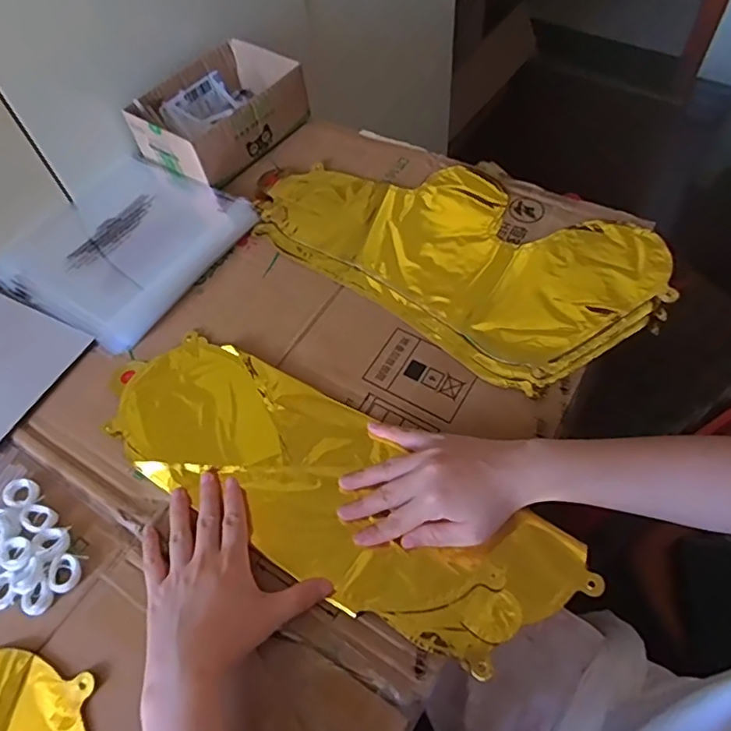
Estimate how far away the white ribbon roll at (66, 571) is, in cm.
43.0
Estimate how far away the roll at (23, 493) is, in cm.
46.9
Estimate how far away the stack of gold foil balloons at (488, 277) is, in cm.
58.9
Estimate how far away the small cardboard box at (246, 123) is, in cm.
69.6
